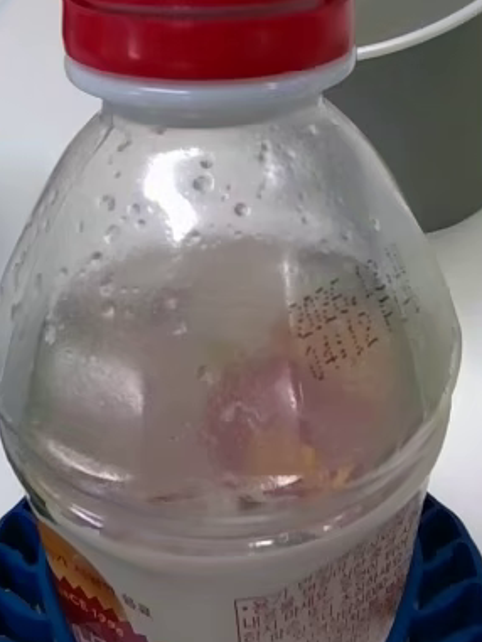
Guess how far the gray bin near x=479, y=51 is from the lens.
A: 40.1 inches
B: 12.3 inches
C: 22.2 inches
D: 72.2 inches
B
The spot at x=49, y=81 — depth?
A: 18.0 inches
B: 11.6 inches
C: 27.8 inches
C
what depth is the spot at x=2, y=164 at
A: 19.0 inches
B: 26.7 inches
B
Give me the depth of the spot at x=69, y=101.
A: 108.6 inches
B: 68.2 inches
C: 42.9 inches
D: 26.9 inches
D
